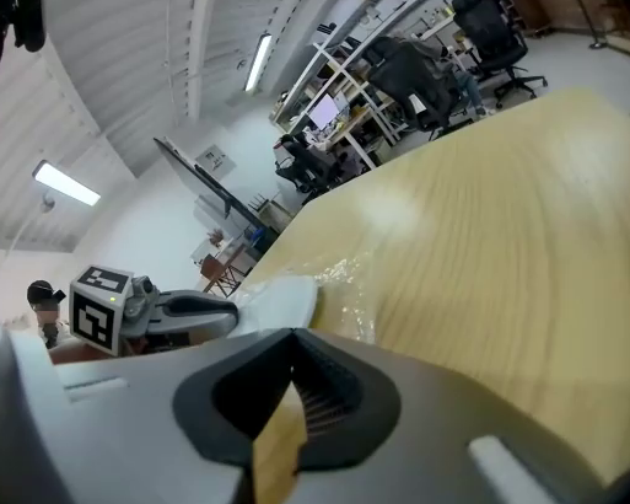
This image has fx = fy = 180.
Work out how far the point at (173, 282) is from the camera's viewpoint. In m, please. Number only. 2.36
Looking at this photo, what's the depth of the point at (214, 146) in m? Number only. 2.60
between the point at (124, 278) and the point at (236, 193) which is further from camera point at (236, 193)
Depth of the point at (357, 133) minus depth of the point at (345, 121) in m? Number only. 0.90
What's the depth of the point at (176, 137) in this frame in m? Number only. 2.26
How far do you reckon the point at (345, 121) is from the point at (214, 146) in m? Number only. 2.20
